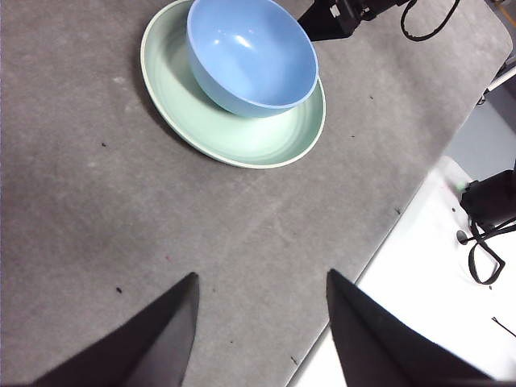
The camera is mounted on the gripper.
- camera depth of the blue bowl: 413 millimetres.
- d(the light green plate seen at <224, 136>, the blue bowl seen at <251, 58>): 109 millimetres.
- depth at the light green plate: 366 millimetres.
